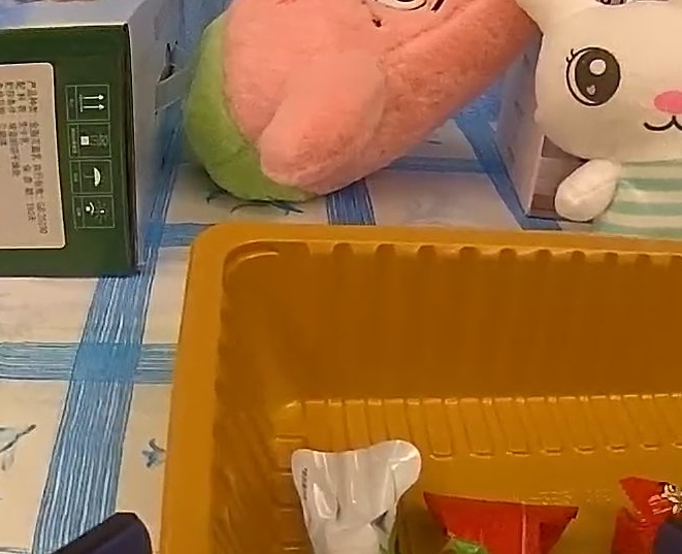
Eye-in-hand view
Question: How far into the scene is the spot at (x=349, y=442), counting from the camera?
[A] 0.081 metres [B] 0.152 metres [C] 0.286 metres [D] 0.535 metres
Answer: [C] 0.286 metres

Question: What's the distance from my viewpoint to the spot at (x=371, y=354)?
[A] 0.176 metres [B] 0.298 metres
Answer: [B] 0.298 metres

Question: Report the depth value at the spot at (x=287, y=282).
[A] 0.513 metres [B] 0.282 metres
Answer: [B] 0.282 metres

Question: the camera and the spot at (x=37, y=121) more than 0.78 metres apart?
[A] Yes [B] No
Answer: [B] No

Question: Depth reading at the spot at (x=391, y=198)?
[A] 0.329 metres [B] 0.476 metres
Answer: [B] 0.476 metres

Question: How far away from the viewer does the spot at (x=101, y=226) sit?
[A] 0.641 metres [B] 0.362 metres [C] 2.003 metres [D] 1.133 metres
Answer: [B] 0.362 metres

Question: what depth is the spot at (x=557, y=130) at
[A] 0.875 metres [B] 0.578 metres [C] 1.326 metres [D] 0.382 metres
Answer: [D] 0.382 metres

